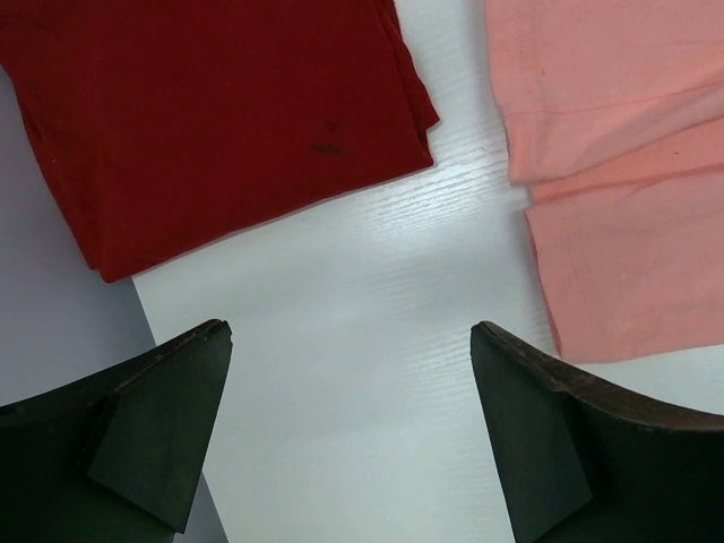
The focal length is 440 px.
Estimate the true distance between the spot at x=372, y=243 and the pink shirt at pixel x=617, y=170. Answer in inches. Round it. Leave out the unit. 6
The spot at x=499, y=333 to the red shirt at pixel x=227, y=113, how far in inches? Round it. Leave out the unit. 9
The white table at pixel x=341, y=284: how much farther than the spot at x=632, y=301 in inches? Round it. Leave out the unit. 2
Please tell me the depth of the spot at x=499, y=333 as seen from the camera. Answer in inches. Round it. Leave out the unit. 5
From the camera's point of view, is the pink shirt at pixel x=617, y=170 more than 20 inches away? No.
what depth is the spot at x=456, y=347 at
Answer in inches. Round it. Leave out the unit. 11
